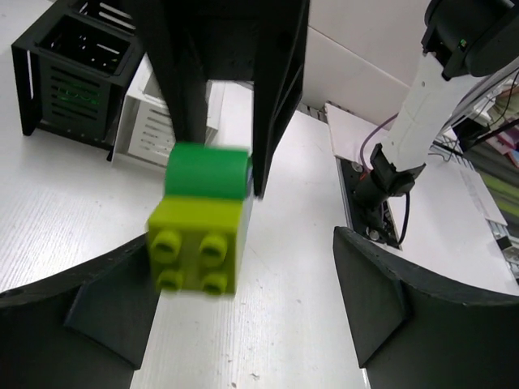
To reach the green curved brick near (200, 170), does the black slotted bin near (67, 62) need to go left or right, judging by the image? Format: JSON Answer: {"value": "right"}
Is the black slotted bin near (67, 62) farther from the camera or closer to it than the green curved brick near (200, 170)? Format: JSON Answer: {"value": "farther"}
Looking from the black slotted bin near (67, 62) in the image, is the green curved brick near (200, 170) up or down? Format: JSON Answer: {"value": "down"}
